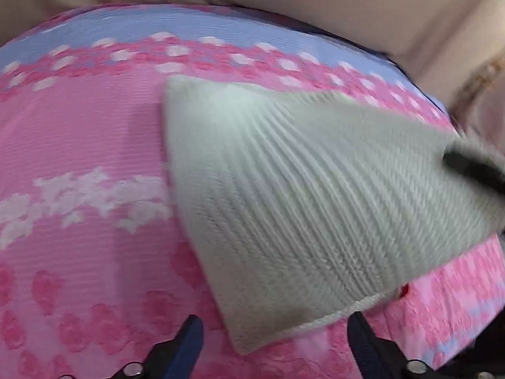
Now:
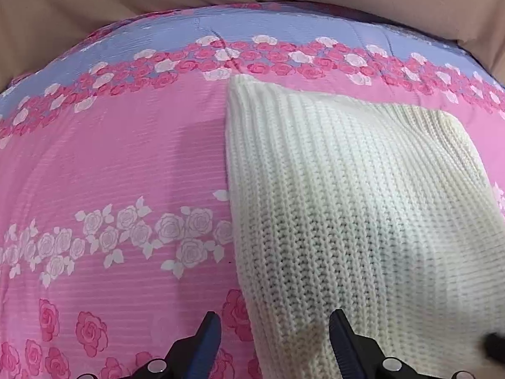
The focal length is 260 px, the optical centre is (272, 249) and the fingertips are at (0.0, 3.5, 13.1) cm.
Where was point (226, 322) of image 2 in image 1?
[175, 270]
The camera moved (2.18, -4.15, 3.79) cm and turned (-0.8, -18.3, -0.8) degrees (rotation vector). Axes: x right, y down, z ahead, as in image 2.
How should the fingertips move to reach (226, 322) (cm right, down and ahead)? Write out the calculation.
In image 1: (175, 270)
Lens distortion: small
With the camera's turn undone = (175, 270) rotated by (0.8, 18.3, 0.8) degrees = (262, 264)
Shift in y = 264 - 322 = -58 px
Pixels from centre = 264 - 249 = 15 px
Depth = (focal length * move down - pixels from centre * move ahead) / shift = (260 * (-4.15) - 15 * 3.79) / (-58) = (-1079 - 56.85) / (-58) = -1135.85 / (-58) = 19.6 cm
Right of the camera ≈ -3.7 cm
Down from the camera ≈ 5.8 cm
From the fingertips = (right, down, depth) - fingertips = (-3.7, 5.8, 19.6) - (0.0, 3.5, 13.1) = (-3.7, 2.3, 6.5) cm
Is that point where the fingertips would close? no
